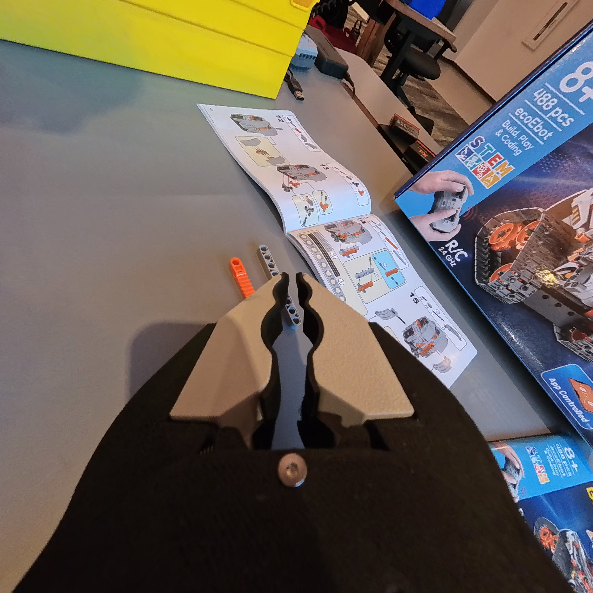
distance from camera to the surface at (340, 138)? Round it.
Depth: 14 in.
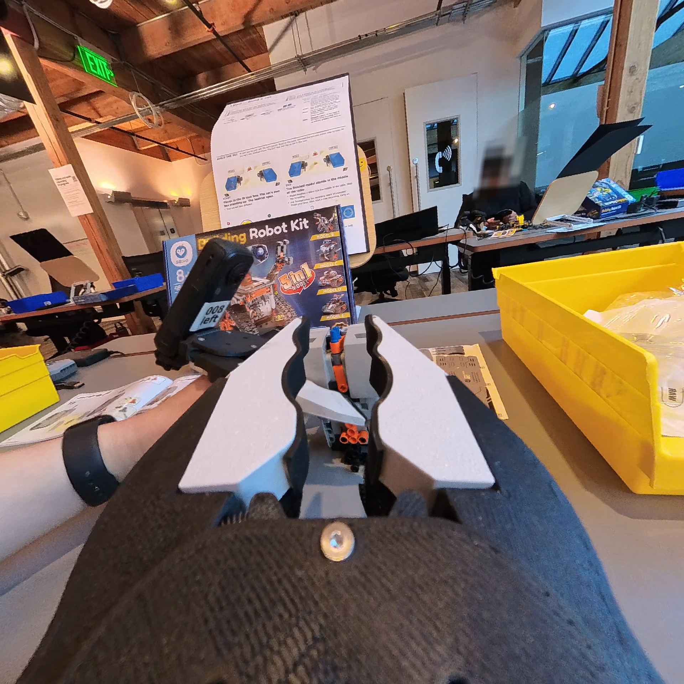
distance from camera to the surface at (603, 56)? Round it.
Depth: 124 in.
